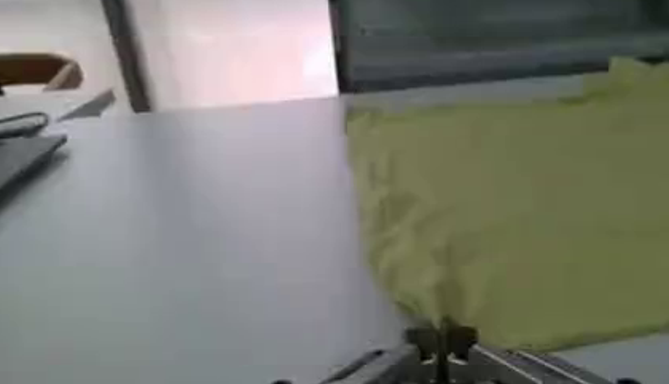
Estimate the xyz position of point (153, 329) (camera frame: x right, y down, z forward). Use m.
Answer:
(-0.089, 0.069, 0.276)

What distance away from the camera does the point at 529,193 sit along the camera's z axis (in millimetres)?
361

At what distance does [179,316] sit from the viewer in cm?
28.3

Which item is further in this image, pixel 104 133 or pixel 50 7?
pixel 50 7

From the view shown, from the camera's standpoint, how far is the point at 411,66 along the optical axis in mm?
1197

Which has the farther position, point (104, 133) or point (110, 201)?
point (104, 133)

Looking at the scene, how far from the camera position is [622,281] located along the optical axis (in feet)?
0.831

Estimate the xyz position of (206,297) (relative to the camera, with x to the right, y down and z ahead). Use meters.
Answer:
(-0.068, 0.057, 0.296)

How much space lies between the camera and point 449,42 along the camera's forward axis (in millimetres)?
1344

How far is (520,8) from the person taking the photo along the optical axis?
1489 mm

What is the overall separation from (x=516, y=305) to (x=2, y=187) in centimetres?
42.2

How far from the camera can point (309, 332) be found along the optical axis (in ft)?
0.839

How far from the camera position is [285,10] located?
1722 mm

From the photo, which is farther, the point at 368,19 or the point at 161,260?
the point at 368,19

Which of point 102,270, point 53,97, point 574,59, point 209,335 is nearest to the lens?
point 209,335

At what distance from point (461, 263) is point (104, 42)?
5.963 feet

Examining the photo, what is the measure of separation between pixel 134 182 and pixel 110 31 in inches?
59.06

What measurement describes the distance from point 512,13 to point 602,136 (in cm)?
118.1

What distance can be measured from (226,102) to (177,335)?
1674 mm

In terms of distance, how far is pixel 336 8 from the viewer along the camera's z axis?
4.872ft

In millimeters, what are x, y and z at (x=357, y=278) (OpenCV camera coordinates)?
(14, 48, 294)

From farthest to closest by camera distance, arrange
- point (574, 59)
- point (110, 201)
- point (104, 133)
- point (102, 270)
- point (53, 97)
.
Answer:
1. point (574, 59)
2. point (53, 97)
3. point (104, 133)
4. point (110, 201)
5. point (102, 270)

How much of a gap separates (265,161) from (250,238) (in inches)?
5.67
